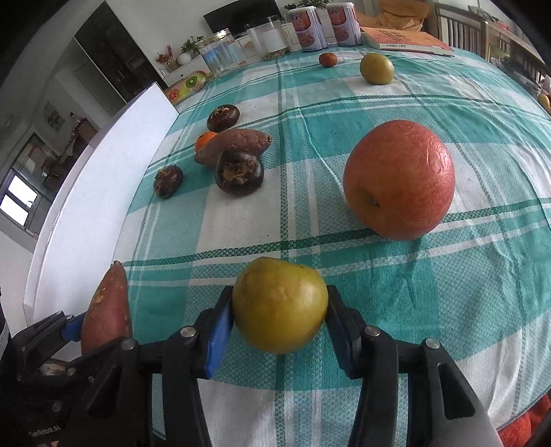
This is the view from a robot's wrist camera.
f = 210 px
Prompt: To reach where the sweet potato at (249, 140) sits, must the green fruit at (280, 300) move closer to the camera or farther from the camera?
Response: Farther.

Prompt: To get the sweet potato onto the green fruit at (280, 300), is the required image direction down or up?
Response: Down.

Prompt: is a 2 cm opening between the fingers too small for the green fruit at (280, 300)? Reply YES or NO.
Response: YES.

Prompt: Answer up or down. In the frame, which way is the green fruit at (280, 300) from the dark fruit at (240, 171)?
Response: Down.

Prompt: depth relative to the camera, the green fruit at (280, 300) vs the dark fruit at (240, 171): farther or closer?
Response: Closer.

